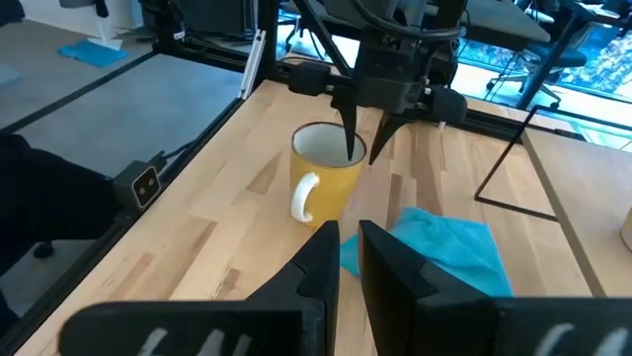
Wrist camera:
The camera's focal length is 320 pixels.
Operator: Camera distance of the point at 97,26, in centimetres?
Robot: Maybe 280.7 cm.
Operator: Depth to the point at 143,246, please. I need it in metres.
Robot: Close to 0.383 m.
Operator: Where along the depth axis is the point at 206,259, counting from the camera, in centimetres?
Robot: Depth: 38.4 cm.
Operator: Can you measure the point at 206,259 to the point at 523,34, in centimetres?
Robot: Straight line: 103.9 cm.
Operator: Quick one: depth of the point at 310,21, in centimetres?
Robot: Maybe 67.1 cm.
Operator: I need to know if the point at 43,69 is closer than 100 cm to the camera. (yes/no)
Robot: no
